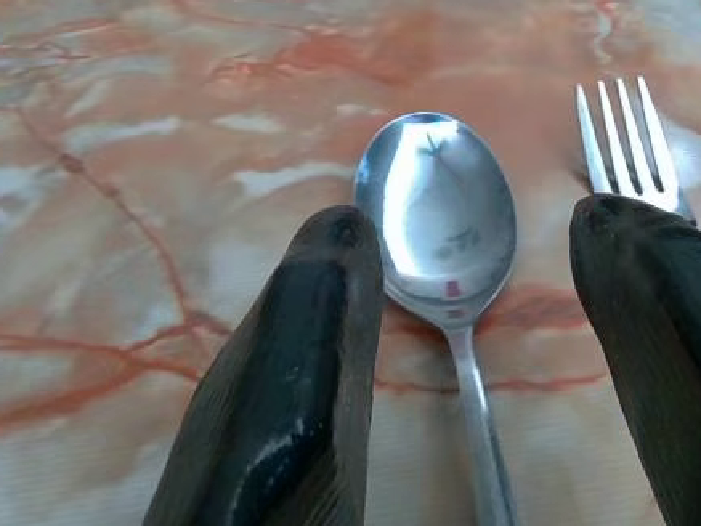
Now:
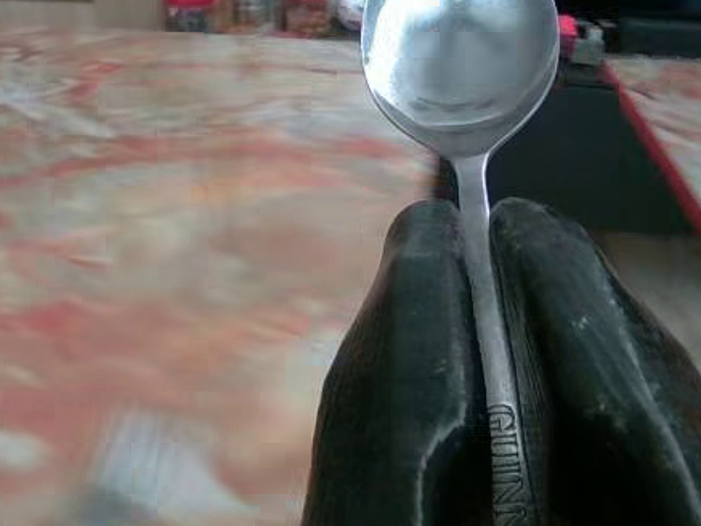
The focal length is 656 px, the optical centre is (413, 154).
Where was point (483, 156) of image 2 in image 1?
moved
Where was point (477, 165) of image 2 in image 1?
moved
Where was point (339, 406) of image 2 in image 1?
on the gripper
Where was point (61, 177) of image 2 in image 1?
out of view
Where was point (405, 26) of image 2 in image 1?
moved
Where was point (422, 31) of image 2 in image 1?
moved
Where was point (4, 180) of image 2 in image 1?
out of view
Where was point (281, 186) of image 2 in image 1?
out of view
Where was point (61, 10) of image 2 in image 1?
out of view
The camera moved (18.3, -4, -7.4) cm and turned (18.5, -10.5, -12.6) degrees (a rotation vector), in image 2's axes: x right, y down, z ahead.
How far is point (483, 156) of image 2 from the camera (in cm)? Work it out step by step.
Same point in image 1: it moved, so can't triangulate
Depth ≈ 12.2 cm
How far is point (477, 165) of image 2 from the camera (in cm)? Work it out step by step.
Same point in image 1: it moved, so can't triangulate
Depth ≈ 11.9 cm
